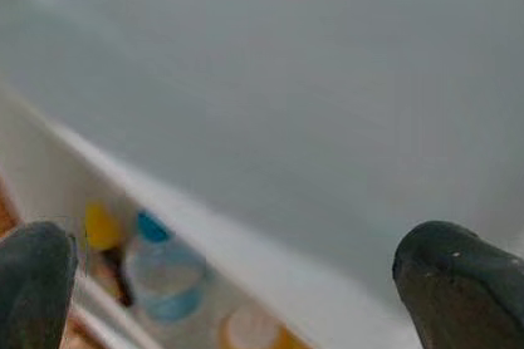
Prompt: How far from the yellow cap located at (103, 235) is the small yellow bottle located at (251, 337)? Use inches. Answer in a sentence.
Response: The actual distance between the small yellow bottle located at (251, 337) and the yellow cap located at (103, 235) is close to 7.6 in.

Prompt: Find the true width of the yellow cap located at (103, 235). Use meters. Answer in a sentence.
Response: The width across the yellow cap located at (103, 235) works out to 0.031 m.

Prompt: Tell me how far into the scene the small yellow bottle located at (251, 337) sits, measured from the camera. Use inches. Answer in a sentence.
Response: The camera sees the small yellow bottle located at (251, 337) at a depth of 14.6 in.

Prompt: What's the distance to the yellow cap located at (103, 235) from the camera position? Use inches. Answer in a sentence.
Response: Measured from the camera, the yellow cap located at (103, 235) is 19.4 in away.

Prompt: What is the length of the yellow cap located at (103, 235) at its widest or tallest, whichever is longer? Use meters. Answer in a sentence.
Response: The longest visible dimension of the yellow cap located at (103, 235) is 0.044 m.

